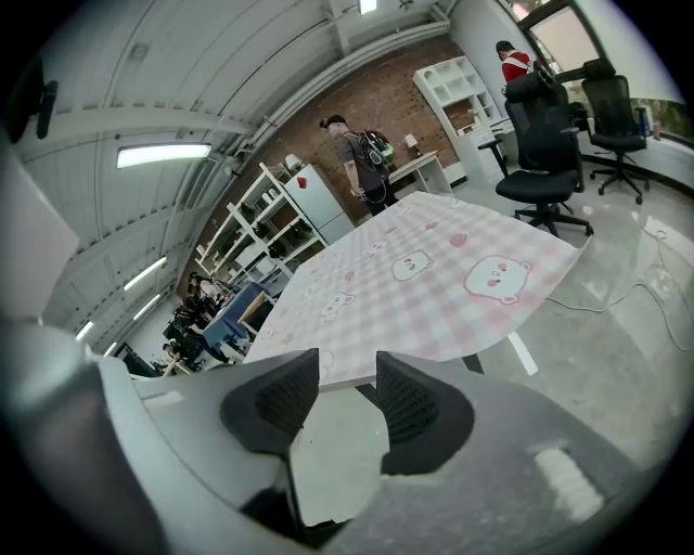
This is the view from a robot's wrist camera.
Between the spot at pixel <307, 267> and the spot at pixel <453, 279>, which is at greater depth?
The spot at pixel <307, 267>.

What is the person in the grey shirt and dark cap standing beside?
The person is standing beside the table with the pink and white covering.

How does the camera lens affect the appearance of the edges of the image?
The wide-angle lens curves the scene and leaves the corners dark.

Which one's nearer, the tablecloth at pixel <419, 282> or the spot at pixel <271, 226>?
The tablecloth at pixel <419, 282>.

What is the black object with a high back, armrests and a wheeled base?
It is an office chair.

